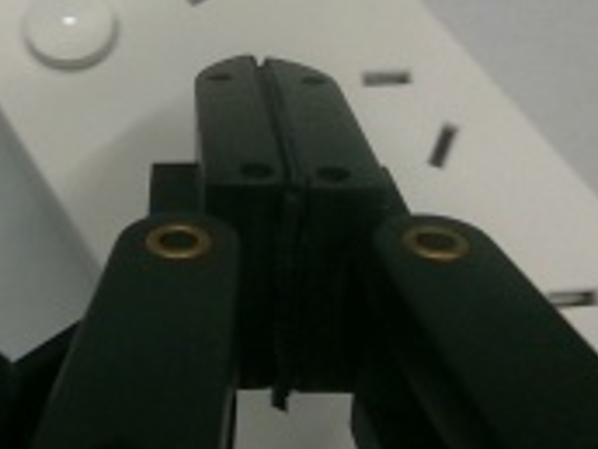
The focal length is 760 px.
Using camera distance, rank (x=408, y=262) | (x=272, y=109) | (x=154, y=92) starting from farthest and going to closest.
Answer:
(x=154, y=92), (x=272, y=109), (x=408, y=262)

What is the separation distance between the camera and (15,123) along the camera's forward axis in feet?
0.37

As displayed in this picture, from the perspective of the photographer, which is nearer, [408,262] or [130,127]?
[408,262]

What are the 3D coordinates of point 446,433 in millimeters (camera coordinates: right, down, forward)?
(12, 17, 65)

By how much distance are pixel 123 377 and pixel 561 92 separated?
129 millimetres

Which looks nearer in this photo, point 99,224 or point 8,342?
point 99,224

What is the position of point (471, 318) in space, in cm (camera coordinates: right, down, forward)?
(1.5, 0.8, 6.9)

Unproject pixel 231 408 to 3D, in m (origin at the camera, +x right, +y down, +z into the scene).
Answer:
(-0.006, 0.015, 0.063)

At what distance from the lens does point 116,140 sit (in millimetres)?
115

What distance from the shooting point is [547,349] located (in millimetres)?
66

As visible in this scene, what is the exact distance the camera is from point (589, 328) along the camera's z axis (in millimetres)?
114

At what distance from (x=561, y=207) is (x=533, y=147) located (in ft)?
0.03

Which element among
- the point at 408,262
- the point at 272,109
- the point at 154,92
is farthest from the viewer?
the point at 154,92

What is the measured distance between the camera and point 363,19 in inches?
4.99

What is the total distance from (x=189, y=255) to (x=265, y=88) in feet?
0.11

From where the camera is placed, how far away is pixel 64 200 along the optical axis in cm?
11.2

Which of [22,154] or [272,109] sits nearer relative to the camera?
[272,109]

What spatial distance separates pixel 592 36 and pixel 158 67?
98 millimetres

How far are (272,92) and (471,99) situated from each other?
0.04 meters

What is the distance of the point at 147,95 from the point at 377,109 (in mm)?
37

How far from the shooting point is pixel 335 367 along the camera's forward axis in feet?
0.29

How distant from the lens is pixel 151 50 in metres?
0.12

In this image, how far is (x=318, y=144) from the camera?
0.09m
